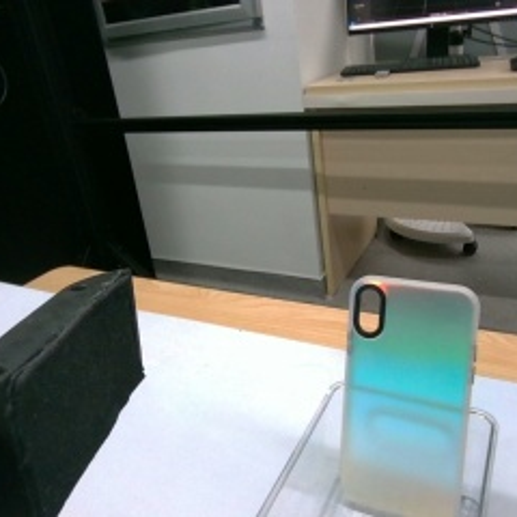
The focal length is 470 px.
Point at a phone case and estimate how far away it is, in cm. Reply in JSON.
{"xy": [410, 356], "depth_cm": 26.9}
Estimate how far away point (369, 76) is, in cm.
147.9
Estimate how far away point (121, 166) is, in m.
1.536
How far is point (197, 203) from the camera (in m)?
1.791
